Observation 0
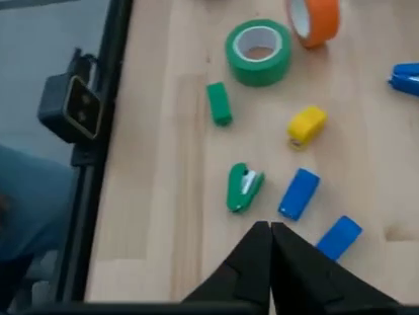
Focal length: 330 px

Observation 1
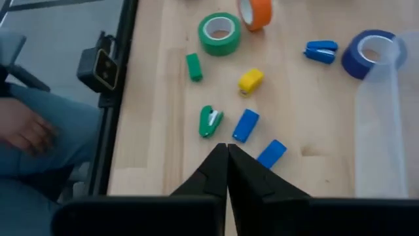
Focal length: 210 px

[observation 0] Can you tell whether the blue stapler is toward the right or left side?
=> Right
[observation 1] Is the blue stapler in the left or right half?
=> Right
